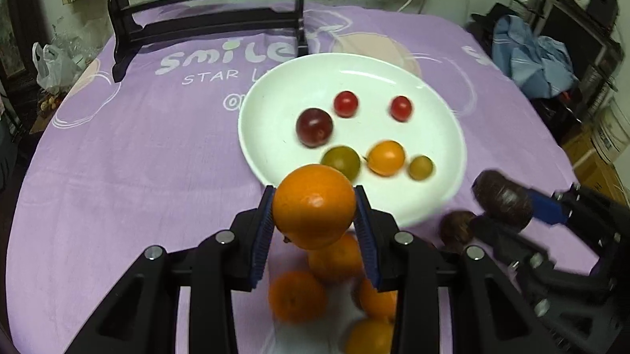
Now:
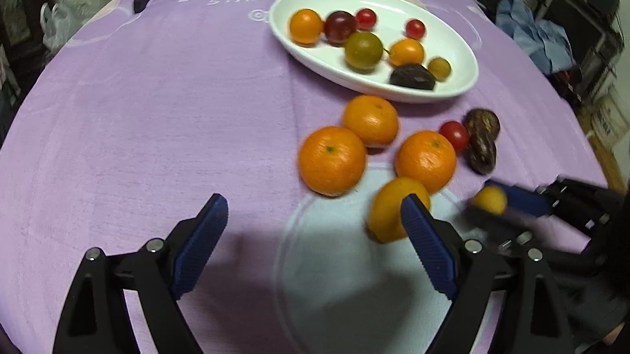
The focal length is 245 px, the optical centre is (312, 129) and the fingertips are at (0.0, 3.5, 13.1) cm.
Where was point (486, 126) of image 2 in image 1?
[462, 231]
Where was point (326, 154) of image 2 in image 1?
[290, 304]
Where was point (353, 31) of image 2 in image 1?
[328, 133]
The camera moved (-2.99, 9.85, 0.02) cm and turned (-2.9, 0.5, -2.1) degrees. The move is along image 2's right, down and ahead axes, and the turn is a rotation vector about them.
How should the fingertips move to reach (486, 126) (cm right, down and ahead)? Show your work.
Same point in image 1: (462, 231)
Lens distortion: too large to triangulate
Estimated depth ≈ 19.4 cm
Right of the camera ≈ 16.8 cm
Down from the camera ≈ -0.3 cm
Offset = (right, down, depth) − fingertips = (16.8, -0.3, 19.4) − (0.0, 3.5, 13.1) = (16.8, -3.8, 6.3) cm
Between the fingers? no
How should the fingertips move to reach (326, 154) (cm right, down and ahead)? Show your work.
Same point in image 1: (290, 304)
Lens distortion: too large to triangulate
Estimated depth ≈ 14.3 cm
Right of the camera = (x − centre x) × depth ÷ focal length = (326 − 312) × 14.3 ÷ 245 = 0.8 cm
Down from the camera = (y − centre y) × depth ÷ focal length = (154 − 129) × 14.3 ÷ 245 = 1.5 cm
Offset = (right, down, depth) − fingertips = (0.8, 1.5, 14.3) − (0.0, 3.5, 13.1) = (0.8, -2.0, 1.2) cm
Between the fingers? no
